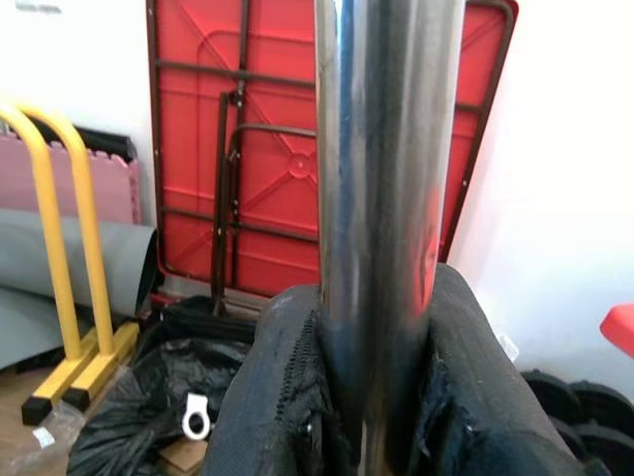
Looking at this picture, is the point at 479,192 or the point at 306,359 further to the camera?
the point at 479,192

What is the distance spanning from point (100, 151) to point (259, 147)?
1.731ft

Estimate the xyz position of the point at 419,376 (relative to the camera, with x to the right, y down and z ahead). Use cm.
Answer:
(1.7, 2.3, 7.0)

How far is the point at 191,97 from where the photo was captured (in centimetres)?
113.8

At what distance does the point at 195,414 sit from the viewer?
948mm

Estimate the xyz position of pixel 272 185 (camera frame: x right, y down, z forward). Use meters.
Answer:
(-0.125, -0.147, 1.182)

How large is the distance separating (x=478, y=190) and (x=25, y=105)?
1.138 m

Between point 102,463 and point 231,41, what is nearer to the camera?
point 102,463

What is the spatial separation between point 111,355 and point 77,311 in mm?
168

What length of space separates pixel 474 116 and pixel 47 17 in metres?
1.245

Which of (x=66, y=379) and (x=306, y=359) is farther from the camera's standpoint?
(x=66, y=379)

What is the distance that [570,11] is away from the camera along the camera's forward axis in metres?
0.930

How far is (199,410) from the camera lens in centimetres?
95.2

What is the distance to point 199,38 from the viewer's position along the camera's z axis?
107.1 centimetres

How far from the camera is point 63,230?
114.5cm

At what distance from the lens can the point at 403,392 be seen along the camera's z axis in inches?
2.75

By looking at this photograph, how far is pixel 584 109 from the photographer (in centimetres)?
100.4
